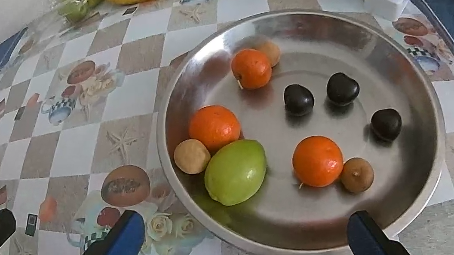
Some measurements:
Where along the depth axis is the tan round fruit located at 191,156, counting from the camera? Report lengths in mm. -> 179 mm
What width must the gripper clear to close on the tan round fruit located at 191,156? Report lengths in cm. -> 2.5 cm
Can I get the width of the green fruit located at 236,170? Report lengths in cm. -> 4.5 cm
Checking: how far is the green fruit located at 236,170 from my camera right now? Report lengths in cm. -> 17.1 cm
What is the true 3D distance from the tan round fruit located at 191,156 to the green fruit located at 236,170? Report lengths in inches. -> 1.3 in
